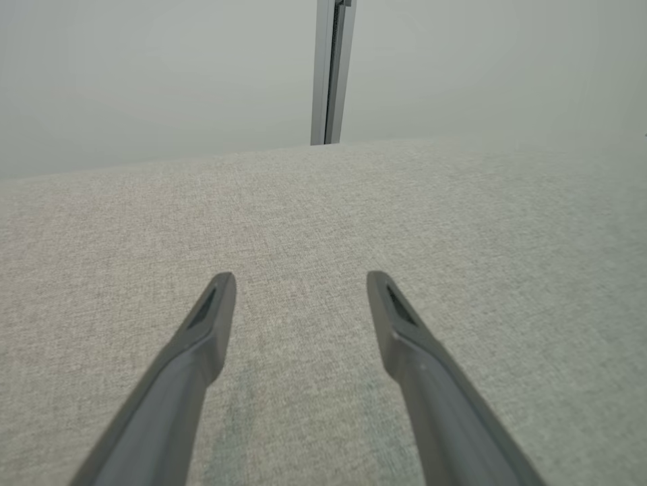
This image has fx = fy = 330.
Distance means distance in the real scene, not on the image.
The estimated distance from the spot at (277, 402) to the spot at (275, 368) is 0.5 inches.
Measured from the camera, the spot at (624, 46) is 28.5 inches away.
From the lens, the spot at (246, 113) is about 22.0 inches away.
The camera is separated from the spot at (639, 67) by 30.2 inches.
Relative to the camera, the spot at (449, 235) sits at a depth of 8.2 inches.
